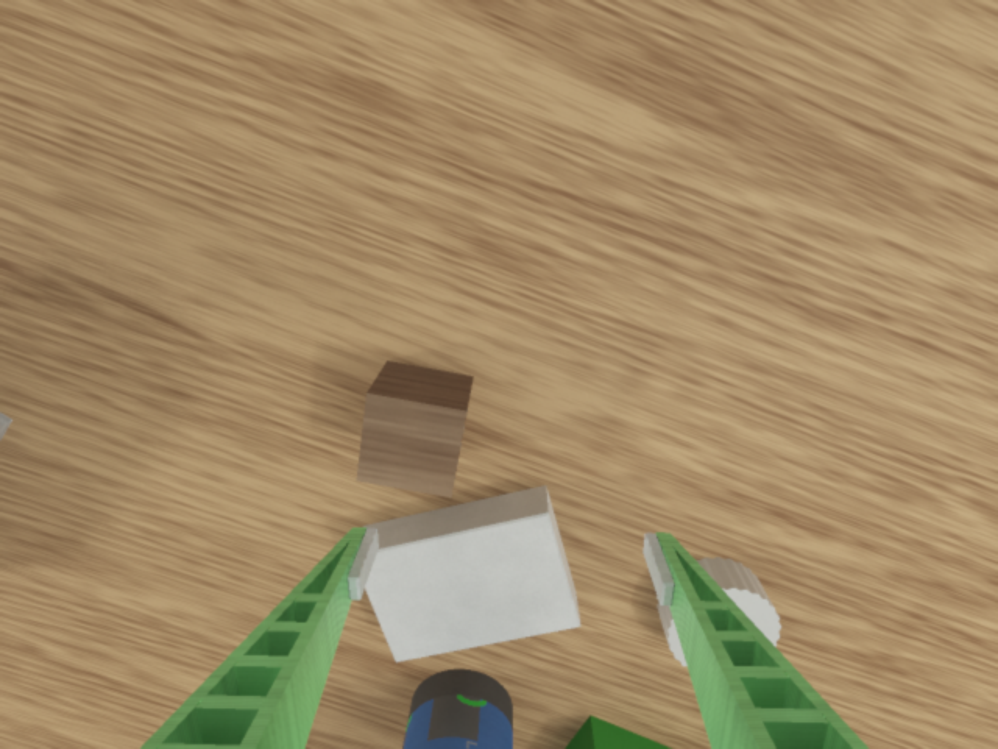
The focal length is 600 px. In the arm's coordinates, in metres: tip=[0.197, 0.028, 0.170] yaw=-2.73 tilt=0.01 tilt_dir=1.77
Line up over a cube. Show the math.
Cube: at (414, 428)
Going straight down, the gripper lands at: (513, 377)
Error right in the image: about -0.033 m
Error up in the image: about -0.006 m
Image right, in the arm's axes = (cos(yaw), sin(yaw)) = (cos(-2.73), sin(-2.73)) = (-0.916, -0.400)
Image up, in the arm's axes = (-sin(yaw), cos(yaw)) = (0.400, -0.916)
Move = error right * image right + error up * image up = -0.033 * (-0.916, -0.400) + (-0.006) * (0.400, -0.916) = (0.028, 0.019) m
Target = tip + move = (0.197, 0.028) + (0.028, 0.019) = (0.225, 0.047) m
Length of the move = sqrt(0.028^2 + 0.019^2) = 0.034 m
Lined up to begin with (within 0.02 m)? 0.034 >= 0.02, so no
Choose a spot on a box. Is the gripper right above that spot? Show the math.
Box: at (471, 576)
Going straight down, the gripper lands at: (513, 377)
Error right in the image: about -0.015 m
Error up in the image: about -0.079 m
Image right, in the arm's axes = (cos(yaw), sin(yaw)) = (cos(-2.73), sin(-2.73)) = (-0.916, -0.400)
Image up, in the arm's axes = (-sin(yaw), cos(yaw)) = (0.400, -0.916)
Move = error right * image right + error up * image up = -0.015 * (-0.916, -0.400) + (-0.079) * (0.400, -0.916) = (-0.018, 0.078) m
Target = tip + move = (0.197, 0.028) + (-0.018, 0.078) = (0.179, 0.106) m
Length of the move = sqrt((-0.018)^2 + 0.078^2) = 0.080 m
Lined up (within 0.02 m)? 0.080 >= 0.02, so no
